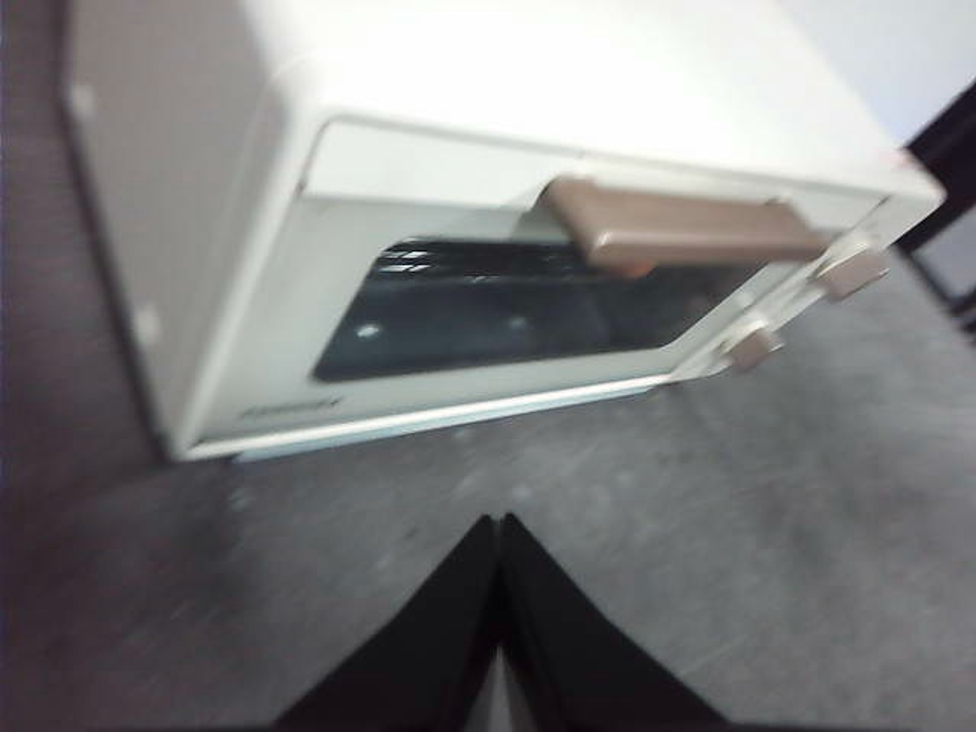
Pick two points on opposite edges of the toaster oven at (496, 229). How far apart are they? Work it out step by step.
True span ≈ 40.1 cm
Edge pixels: (102, 229), (906, 229)
Span in the image = 906 − 102 = 804 px
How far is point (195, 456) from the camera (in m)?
0.272
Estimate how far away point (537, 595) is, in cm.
8.9
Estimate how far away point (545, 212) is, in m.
0.220
